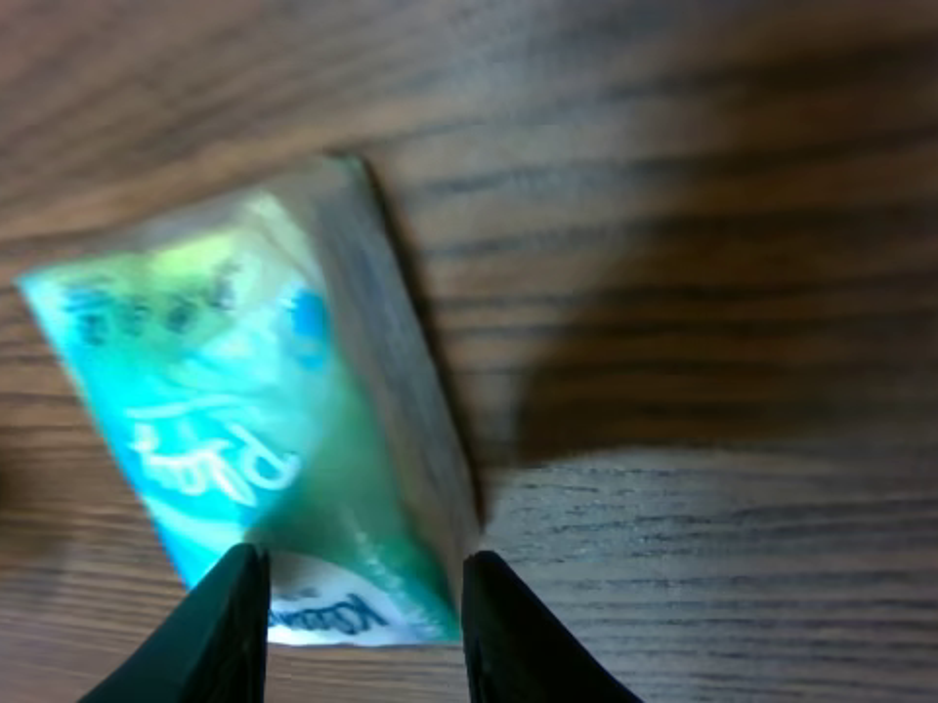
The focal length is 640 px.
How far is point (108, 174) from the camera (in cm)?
11.2
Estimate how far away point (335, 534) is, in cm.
9.2
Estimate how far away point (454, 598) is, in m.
0.099
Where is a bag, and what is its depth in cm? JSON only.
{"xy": [231, 329], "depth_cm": 8.4}
